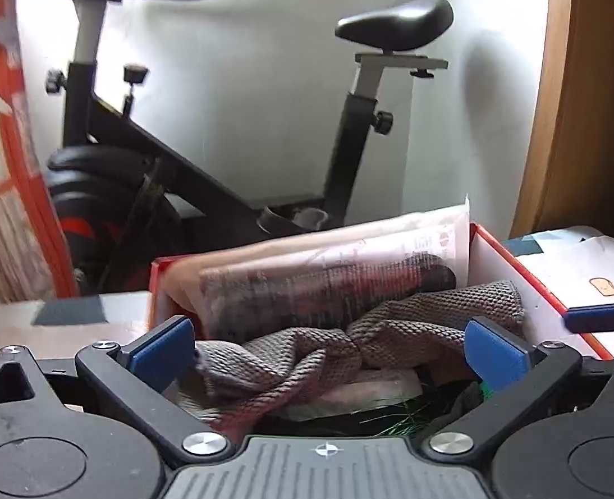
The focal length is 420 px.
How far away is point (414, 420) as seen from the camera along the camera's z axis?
0.956 feet

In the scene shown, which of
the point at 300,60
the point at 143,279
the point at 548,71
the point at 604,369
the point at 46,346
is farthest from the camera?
the point at 300,60

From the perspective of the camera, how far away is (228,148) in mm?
1100

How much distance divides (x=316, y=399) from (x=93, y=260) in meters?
0.754

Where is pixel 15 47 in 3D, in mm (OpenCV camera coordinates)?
(-482, -314, 499)

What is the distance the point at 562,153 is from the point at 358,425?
1.900ft

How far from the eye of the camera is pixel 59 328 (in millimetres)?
431

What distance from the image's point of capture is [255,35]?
95.7cm

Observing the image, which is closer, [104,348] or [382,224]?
[104,348]

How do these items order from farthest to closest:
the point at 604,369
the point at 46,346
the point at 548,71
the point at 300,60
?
the point at 300,60 > the point at 548,71 > the point at 46,346 > the point at 604,369

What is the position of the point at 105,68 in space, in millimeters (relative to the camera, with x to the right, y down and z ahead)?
(-528, -454, 918)

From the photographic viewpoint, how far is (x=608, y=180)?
0.643m

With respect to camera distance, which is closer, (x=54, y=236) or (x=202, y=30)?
(x=54, y=236)

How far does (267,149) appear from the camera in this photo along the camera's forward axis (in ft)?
3.675

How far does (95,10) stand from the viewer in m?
0.616

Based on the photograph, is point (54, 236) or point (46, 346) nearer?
point (46, 346)

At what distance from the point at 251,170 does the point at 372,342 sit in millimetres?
902

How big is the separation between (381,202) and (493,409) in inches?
49.39

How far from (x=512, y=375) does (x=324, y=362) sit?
20.7 cm

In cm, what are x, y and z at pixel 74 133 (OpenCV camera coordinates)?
(-47.3, -22.4, 73.0)

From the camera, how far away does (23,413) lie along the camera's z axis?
0.059m

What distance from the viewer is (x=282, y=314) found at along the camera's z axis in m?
0.325

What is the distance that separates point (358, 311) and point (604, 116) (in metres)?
0.592
